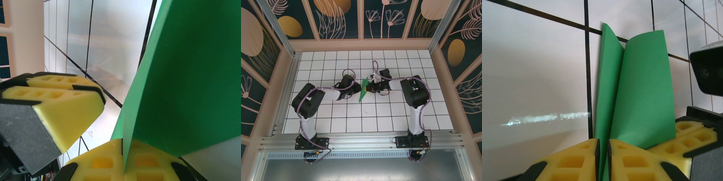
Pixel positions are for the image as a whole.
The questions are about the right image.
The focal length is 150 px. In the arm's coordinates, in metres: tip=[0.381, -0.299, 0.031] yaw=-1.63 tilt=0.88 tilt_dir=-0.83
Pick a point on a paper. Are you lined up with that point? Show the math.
Paper: at (642, 94)
Spot straight below the gripper: (584, 140)
Gap right in the image ~ 0.034 m
Gap up in the image ~ 0.034 m
Image right, in the arm's axes = (cos(yaw), sin(yaw)) = (cos(-1.63), sin(-1.63)) = (-0.059, -0.998)
Image up, in the arm's axes = (-sin(yaw), cos(yaw)) = (0.998, -0.059)
Move = gap right * image right + gap up * image up = 0.034 * (-0.059, -0.998) + 0.034 * (0.998, -0.059) = (0.032, -0.036) m
Target = tip + move = (0.381, -0.299) + (0.032, -0.036) = (0.413, -0.335) m
Length of the move = sqrt(0.032**2 + (-0.036)**2) = 0.048 m
Lined up (within 0.02 m)? 0.048 >= 0.02, so no
